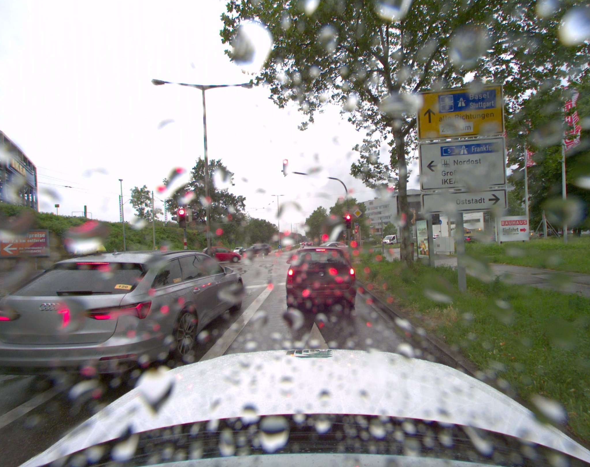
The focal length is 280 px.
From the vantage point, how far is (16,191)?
73.3 meters

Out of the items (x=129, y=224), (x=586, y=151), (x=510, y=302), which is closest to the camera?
(x=510, y=302)

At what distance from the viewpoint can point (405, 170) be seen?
22.7 ft

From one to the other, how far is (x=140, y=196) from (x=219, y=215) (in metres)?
18.0

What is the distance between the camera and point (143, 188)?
4759 centimetres

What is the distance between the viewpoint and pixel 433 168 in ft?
22.0

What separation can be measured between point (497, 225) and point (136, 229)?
177ft

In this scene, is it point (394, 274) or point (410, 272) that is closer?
point (410, 272)

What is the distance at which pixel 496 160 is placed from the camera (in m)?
6.48

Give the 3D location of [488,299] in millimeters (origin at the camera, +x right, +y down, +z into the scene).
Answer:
(4124, 1382, 5757)

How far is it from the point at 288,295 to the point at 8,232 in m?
37.5

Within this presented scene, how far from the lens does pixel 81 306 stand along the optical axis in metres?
2.93

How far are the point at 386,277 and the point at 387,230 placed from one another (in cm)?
312

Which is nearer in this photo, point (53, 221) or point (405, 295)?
point (405, 295)

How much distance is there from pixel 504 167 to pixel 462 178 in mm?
961

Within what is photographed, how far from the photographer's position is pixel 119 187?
119ft

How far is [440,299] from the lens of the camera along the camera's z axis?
566 cm

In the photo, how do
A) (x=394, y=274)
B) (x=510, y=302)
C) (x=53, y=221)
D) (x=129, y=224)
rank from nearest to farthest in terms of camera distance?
(x=510, y=302) < (x=394, y=274) < (x=53, y=221) < (x=129, y=224)

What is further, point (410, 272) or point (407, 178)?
point (410, 272)

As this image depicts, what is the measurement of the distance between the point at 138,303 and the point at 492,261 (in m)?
16.2

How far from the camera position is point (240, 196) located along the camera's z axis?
65511mm

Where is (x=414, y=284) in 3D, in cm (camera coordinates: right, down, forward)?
(348, 146, 792)

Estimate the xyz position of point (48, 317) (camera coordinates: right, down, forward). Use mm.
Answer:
(-2485, 842, 2917)
